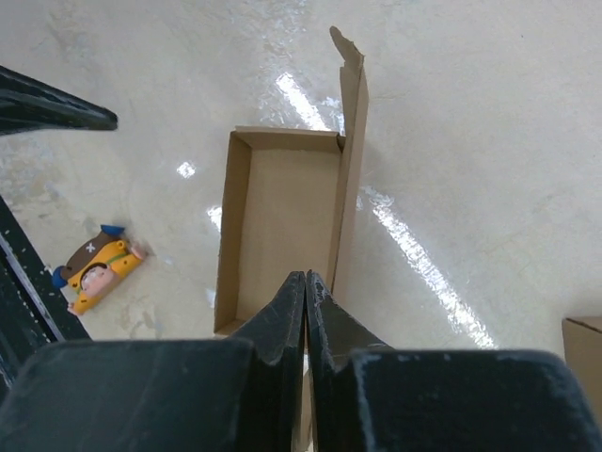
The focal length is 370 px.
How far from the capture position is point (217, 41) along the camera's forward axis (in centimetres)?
37.4

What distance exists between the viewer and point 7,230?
0.410m

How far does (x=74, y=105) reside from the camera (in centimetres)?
14.8

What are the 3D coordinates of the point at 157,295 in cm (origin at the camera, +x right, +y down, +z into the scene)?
(-15.5, 6.5, 37.9)

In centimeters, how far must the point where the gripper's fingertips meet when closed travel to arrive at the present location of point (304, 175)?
21.9

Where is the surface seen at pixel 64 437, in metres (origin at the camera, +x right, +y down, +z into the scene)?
(-0.019, 0.016, 0.029)

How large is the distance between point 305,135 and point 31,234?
32.9 centimetres

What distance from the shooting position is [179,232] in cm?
37.7

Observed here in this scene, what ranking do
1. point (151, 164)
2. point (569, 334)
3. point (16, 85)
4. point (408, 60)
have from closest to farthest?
1. point (16, 85)
2. point (569, 334)
3. point (408, 60)
4. point (151, 164)

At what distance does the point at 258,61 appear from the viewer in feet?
1.202

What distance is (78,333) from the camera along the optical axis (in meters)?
0.396

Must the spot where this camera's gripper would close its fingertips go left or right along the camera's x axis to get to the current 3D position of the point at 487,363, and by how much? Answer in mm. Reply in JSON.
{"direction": "right", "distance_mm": 17}

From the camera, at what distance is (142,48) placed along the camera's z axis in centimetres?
38.7

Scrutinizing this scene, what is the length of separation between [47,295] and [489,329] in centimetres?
45.7

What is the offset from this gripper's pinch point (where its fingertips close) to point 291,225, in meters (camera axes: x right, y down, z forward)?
(-0.015, -0.024, 0.209)

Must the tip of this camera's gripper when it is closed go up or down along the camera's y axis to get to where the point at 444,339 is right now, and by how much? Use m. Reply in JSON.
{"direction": "down", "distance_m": 0.079}

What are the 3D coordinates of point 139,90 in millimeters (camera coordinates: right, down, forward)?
(-178, -148, 387)

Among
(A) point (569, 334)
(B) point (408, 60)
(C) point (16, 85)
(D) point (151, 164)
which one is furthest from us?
(D) point (151, 164)

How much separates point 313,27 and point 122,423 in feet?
1.287

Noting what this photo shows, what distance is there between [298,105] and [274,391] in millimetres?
341

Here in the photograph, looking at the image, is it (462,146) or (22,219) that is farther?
(22,219)

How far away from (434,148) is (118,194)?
0.322 metres

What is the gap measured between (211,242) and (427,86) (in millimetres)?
255

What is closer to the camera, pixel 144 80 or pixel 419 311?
pixel 419 311

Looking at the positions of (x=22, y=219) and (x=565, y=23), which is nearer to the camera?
(x=565, y=23)

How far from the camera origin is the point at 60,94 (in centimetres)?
14.3

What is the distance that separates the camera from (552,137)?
32.1cm
